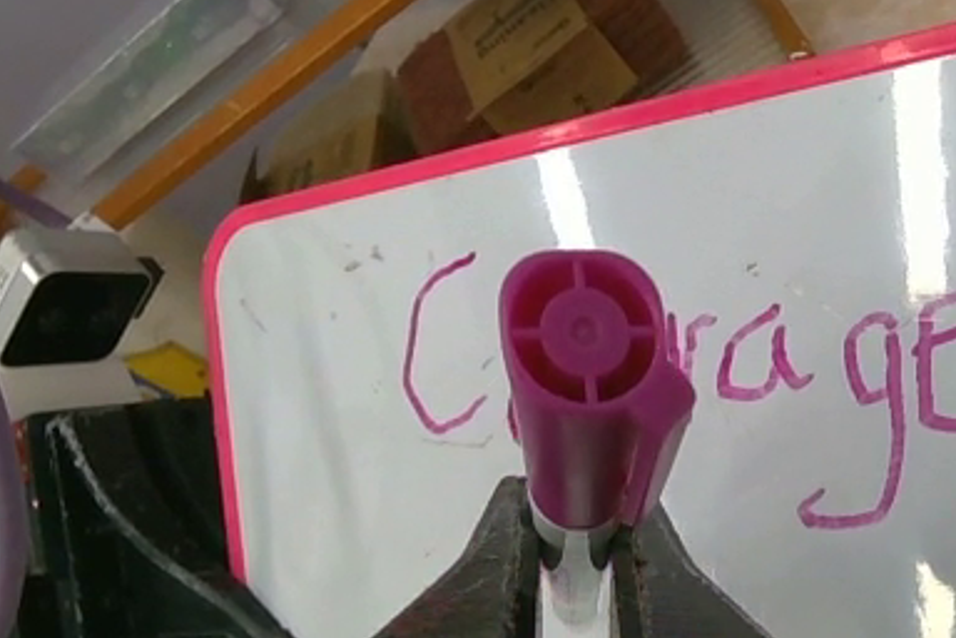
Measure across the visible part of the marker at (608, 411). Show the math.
Real size ≈ 1.5 cm
Opposite edges: (519, 429), (692, 396)
Size in the image = √((692 − 519)² + (429 − 396)²) = 176 px
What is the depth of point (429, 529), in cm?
26.0
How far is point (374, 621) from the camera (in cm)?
27.4
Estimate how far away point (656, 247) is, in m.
0.217
